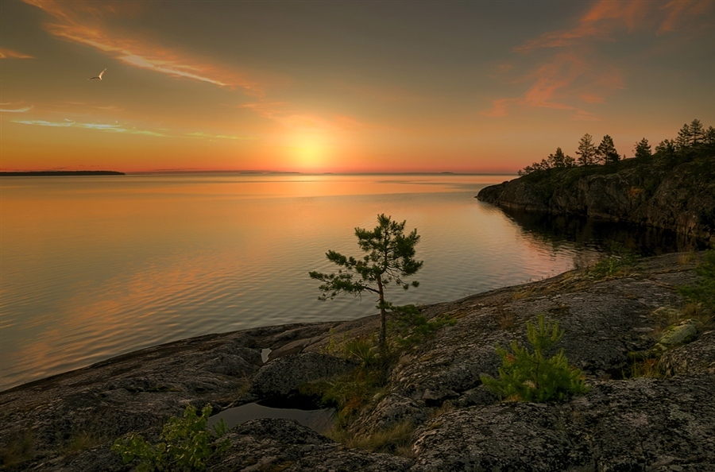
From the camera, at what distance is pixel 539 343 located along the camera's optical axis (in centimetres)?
809

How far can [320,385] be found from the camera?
51.0 feet

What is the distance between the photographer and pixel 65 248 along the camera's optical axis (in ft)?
182

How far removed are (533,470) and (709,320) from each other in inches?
379

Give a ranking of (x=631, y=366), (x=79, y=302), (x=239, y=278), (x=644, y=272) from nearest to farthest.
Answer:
(x=631, y=366) → (x=644, y=272) → (x=79, y=302) → (x=239, y=278)

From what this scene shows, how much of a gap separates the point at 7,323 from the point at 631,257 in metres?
47.1

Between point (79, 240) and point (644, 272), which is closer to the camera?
point (644, 272)

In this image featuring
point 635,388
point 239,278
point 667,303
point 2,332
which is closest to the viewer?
point 635,388

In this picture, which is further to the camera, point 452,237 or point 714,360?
point 452,237

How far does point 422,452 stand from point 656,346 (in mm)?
9607

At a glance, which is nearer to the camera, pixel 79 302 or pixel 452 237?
pixel 79 302

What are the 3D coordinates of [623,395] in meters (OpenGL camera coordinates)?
(5.40, -3.24, -7.48)

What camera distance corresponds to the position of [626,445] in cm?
622

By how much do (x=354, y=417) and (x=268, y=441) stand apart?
517cm

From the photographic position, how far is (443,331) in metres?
17.1

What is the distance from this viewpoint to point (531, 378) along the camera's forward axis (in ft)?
26.6

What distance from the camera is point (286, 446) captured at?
775 cm

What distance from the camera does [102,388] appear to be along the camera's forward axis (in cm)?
1442

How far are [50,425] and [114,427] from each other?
70.0 inches

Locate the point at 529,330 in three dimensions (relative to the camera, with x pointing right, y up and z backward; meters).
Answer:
(3.86, -2.13, -8.26)

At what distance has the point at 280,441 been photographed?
27.2ft

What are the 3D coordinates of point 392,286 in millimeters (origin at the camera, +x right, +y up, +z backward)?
(3626, -5293, -38625)

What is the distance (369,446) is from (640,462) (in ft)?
16.7
